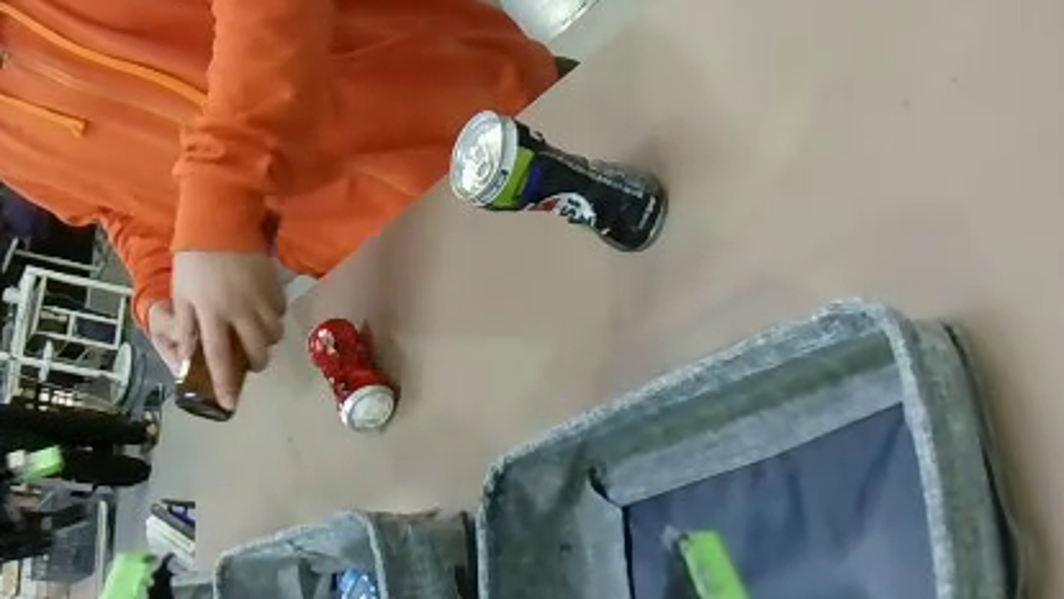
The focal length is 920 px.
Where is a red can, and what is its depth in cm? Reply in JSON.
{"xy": [345, 374], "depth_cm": 84.5}
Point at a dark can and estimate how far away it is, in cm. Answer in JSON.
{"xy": [556, 183], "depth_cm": 53.9}
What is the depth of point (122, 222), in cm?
102.2
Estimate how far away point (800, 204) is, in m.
0.476
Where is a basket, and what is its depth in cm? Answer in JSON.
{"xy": [967, 538], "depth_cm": 29.3}
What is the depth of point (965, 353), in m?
0.367
